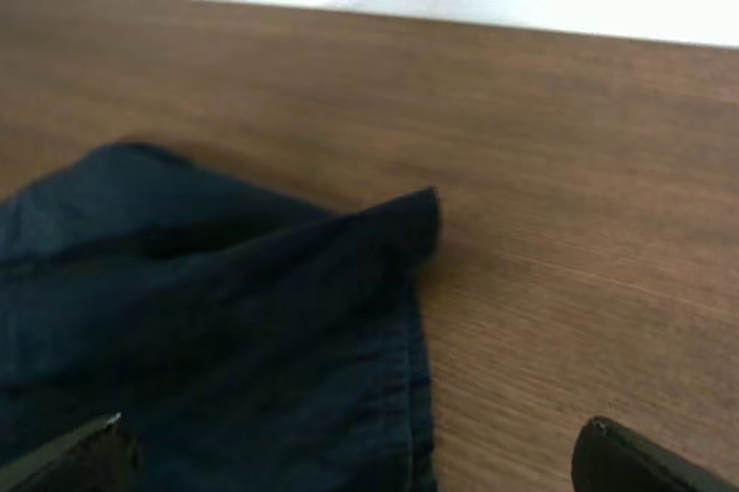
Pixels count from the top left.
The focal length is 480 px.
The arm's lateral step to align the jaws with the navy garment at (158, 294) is 113 millimeters left.
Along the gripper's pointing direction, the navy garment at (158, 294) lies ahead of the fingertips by 171 millimeters.
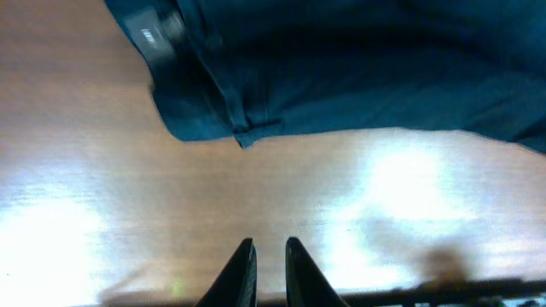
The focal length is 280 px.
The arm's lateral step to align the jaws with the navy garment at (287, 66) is 13 millimeters right.
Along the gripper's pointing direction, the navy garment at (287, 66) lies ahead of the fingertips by 199 millimeters.
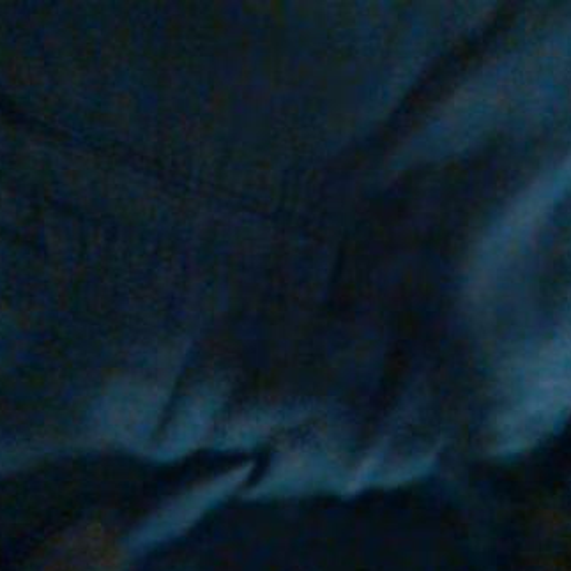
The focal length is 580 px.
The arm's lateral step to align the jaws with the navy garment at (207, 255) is 23 millimeters left.
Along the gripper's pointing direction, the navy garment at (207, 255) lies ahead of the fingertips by 37 millimeters.
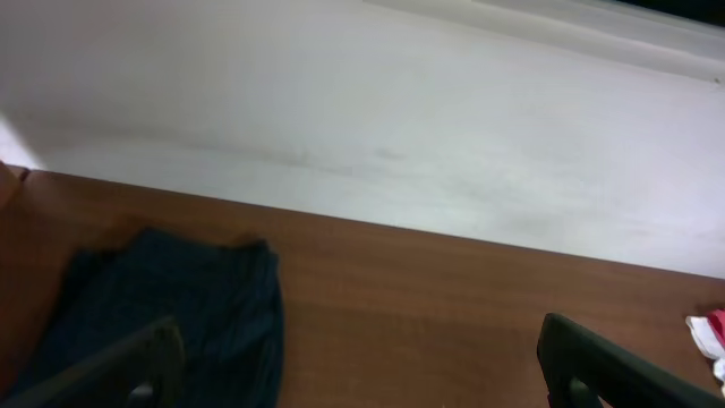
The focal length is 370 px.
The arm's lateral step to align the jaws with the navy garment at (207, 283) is 206 millimeters left.
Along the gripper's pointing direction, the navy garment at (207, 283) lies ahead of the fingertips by 319 millimeters.
